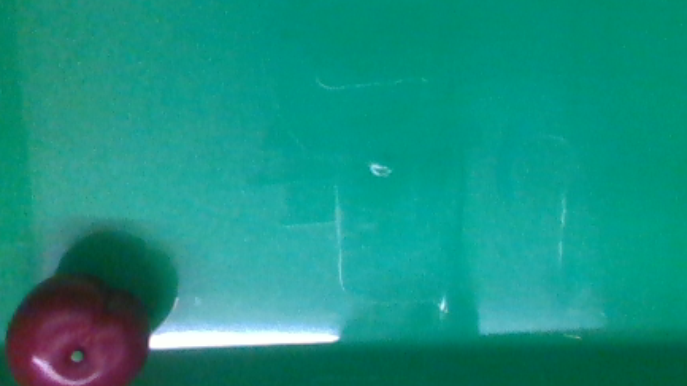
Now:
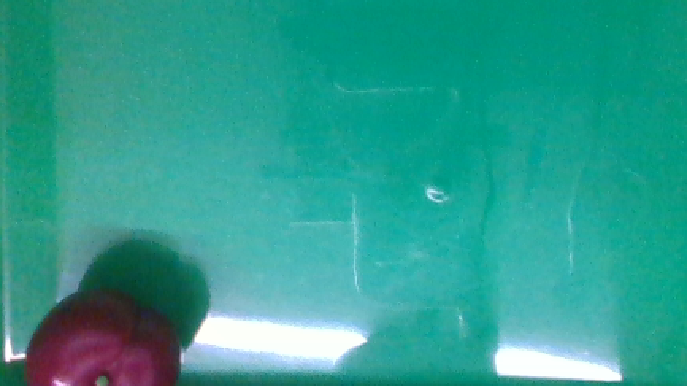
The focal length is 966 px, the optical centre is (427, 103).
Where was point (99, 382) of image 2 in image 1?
[74, 356]
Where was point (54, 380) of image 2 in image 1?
[33, 357]
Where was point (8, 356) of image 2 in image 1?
out of view
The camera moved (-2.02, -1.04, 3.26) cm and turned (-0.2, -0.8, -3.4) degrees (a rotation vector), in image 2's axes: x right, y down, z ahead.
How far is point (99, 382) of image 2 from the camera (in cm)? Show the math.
In image 1: (74, 356)
Lens distortion: small
Without the rotation = (74, 356) rotated by (0.2, 0.8, 3.4) degrees = (75, 330)
Parallax in y = 330 - 382 = -52 px
Pixels from centre = 330 - 103 = 227 px
Depth = (focal length * move down - pixels from centre * move ahead) / parallax = (966 * (-1.04) - 227 * 3.26) / (-52) = (-1004.64 - 740.02) / (-52) = -1744.66 / (-52) = 33.6 cm
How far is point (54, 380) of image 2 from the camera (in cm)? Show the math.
In image 1: (33, 357)
Lens distortion: small
Without the rotation = (33, 357) rotated by (0.2, 0.8, 3.4) degrees = (35, 329)
Parallax in y = 329 - 380 = -51 px
Pixels from centre = 329 - 103 = 226 px
Depth = (focal length * move down - pixels from centre * move ahead) / parallax = (966 * (-1.04) - 226 * 3.26) / (-51) = (-1004.64 - 736.76) / (-51) = -1741.4 / (-51) = 34.1 cm
